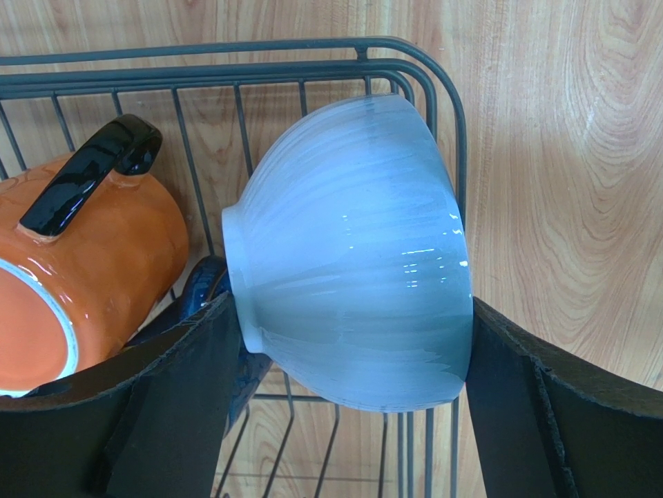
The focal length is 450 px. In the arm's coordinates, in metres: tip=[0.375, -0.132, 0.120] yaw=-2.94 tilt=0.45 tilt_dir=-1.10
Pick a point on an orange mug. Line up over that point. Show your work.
Orange mug: pixel (45, 263)
Going straight down, the gripper lands at: (352, 310)
Error right in the image ≈ -0.108 m
Error up in the image ≈ 0.011 m
Image right, in the arm's axes = (cos(yaw), sin(yaw)) = (cos(-2.94), sin(-2.94)) = (-0.980, -0.200)
Image up, in the arm's axes = (-sin(yaw), cos(yaw)) = (0.200, -0.980)
Move = error right · image right + error up · image up = -0.108 · (-0.980, -0.200) + 0.011 · (0.200, -0.980) = (0.108, 0.011) m
Goal = tip + move = (0.375, -0.132) + (0.108, 0.011) = (0.483, -0.121) m
Distance to move = √(0.108² + 0.011²) = 0.109 m
Lined up before the move (within 0.02 m)? 0.109 ≥ 0.02, so no
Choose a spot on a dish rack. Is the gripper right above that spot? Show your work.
Dish rack: pixel (405, 73)
Going straight down, the gripper lands at: (352, 310)
Error right in the image ≈ 0.010 m
Error up in the image ≈ 0.067 m
Image right, in the arm's axes = (cos(yaw), sin(yaw)) = (cos(-2.94), sin(-2.94)) = (-0.980, -0.200)
Image up, in the arm's axes = (-sin(yaw), cos(yaw)) = (0.200, -0.980)
Move = error right · image right + error up · image up = 0.010 · (-0.980, -0.200) + 0.067 · (0.200, -0.980) = (0.004, -0.068) m
Goal = tip + move = (0.375, -0.132) + (0.004, -0.068) = (0.379, -0.200) m
Distance to move = √(0.004² + (-0.068)²) = 0.068 m
Lined up (within 0.02 m)? 0.068 ≥ 0.02, so no
